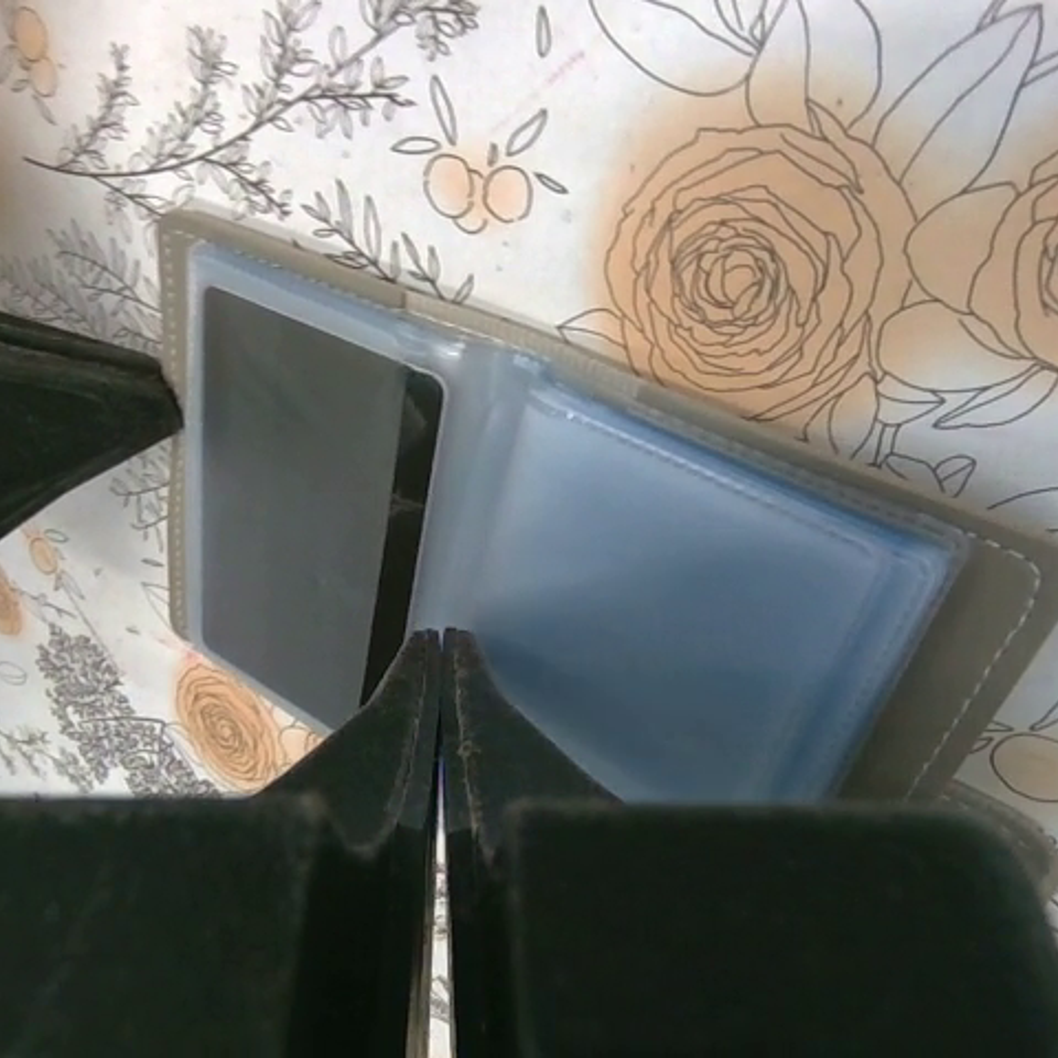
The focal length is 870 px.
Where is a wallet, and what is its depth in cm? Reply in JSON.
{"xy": [726, 611], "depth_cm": 12.4}
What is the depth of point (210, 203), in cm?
16.4
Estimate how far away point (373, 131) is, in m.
0.139
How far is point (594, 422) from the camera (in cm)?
12.7
